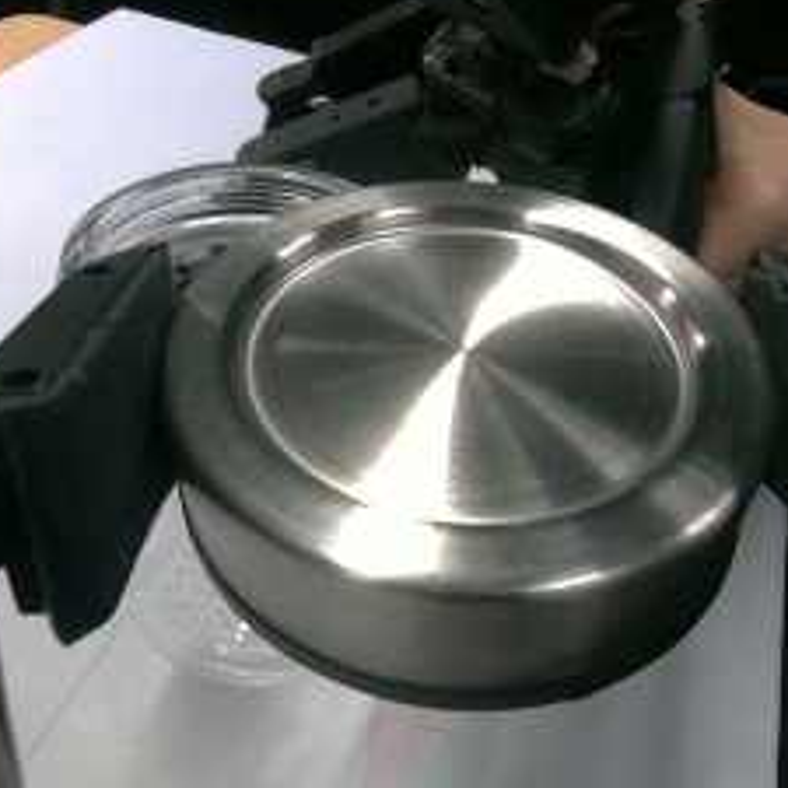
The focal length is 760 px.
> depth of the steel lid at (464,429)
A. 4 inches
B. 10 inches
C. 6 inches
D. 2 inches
A.
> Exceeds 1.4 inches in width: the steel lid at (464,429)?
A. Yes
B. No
A.
